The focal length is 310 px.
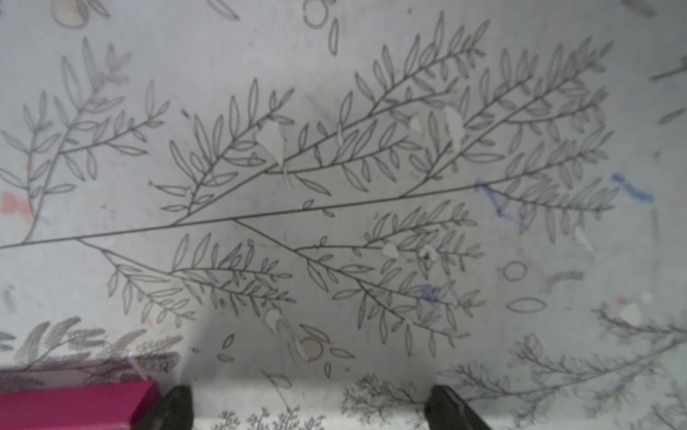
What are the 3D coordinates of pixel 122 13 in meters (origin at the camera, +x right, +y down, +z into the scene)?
(-0.051, -0.043, 0.067)

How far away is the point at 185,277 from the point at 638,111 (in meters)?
0.125

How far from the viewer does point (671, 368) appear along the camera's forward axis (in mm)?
107

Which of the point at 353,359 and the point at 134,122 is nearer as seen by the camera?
the point at 134,122

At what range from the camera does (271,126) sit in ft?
0.251

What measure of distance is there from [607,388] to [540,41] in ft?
0.328

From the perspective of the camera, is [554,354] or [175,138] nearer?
[175,138]

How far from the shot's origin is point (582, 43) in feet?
0.268

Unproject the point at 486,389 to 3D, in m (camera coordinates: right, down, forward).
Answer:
(0.044, 0.052, 0.101)

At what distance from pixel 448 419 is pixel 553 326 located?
4.2 cm

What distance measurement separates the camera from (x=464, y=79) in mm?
80

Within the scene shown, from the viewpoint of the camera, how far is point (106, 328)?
8.2 centimetres

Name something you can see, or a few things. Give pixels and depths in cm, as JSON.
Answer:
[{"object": "magenta block", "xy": [32, 428], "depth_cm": 7.2}]

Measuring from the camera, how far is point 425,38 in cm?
7.7

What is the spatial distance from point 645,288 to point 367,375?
8.4cm

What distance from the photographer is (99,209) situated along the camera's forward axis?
75mm

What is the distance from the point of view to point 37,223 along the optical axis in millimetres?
74
